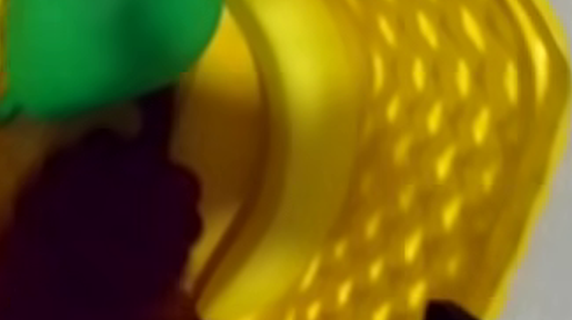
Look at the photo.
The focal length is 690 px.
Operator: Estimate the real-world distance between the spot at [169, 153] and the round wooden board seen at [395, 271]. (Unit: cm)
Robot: Not visible
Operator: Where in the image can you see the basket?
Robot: [463, 111]
